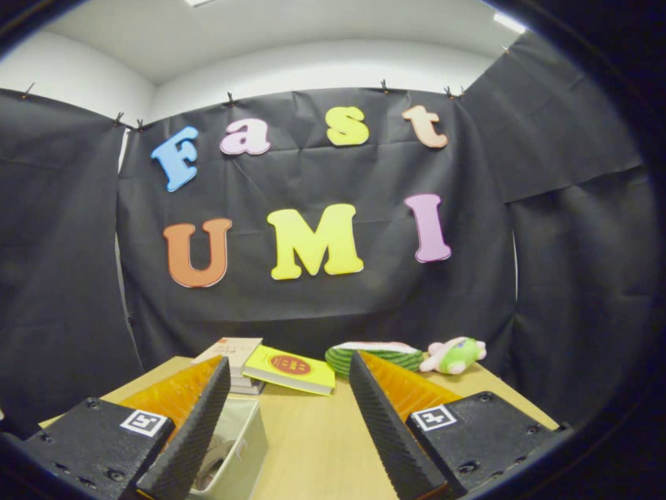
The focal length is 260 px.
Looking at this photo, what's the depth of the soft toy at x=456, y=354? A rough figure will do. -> Approx. 24 inches.
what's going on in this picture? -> a gripper with two orange and black fingers is held over a table with books, a bin and a couple of colorful plush-looking things, in front of black cloth with big colorful letters on it.
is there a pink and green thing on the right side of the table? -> yes, there is
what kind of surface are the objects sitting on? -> they're on a light wood-colored table.
